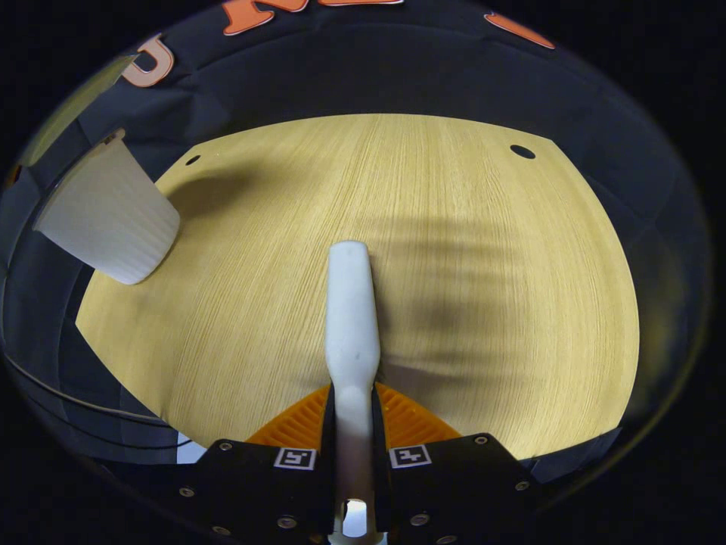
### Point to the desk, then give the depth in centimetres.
(463, 250), 19cm

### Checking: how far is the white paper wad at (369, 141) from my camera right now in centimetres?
No white paper wad in view, so I can't say.

